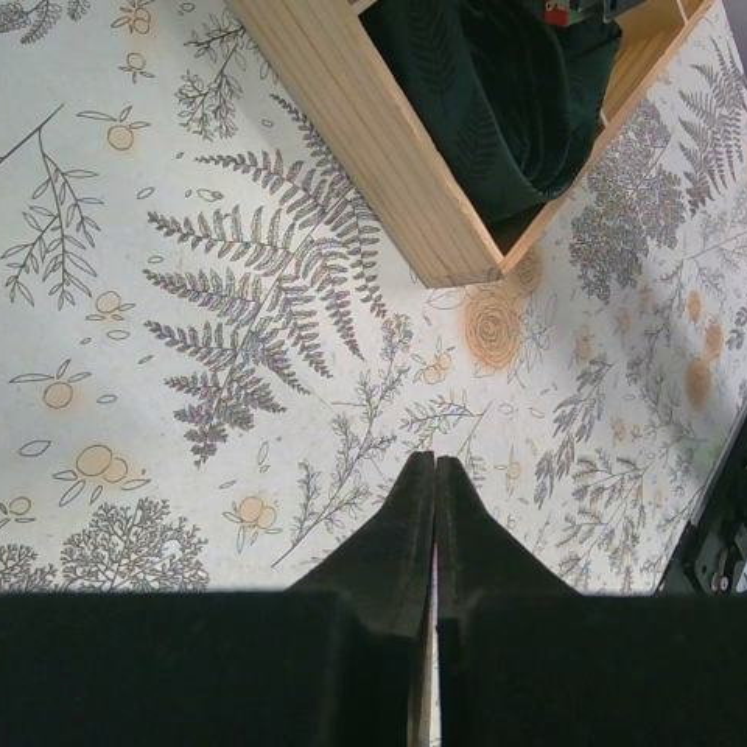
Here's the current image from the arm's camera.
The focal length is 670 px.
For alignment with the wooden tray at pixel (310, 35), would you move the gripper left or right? For the wooden tray, it's left.
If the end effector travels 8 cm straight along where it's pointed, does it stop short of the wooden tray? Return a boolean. True
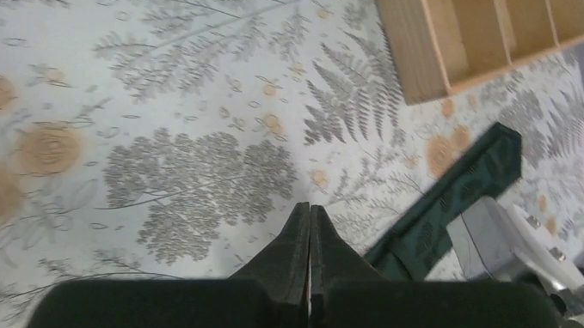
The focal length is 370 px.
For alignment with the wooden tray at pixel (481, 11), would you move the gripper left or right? For the wooden tray, it's right.
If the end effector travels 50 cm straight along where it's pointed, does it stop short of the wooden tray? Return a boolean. False
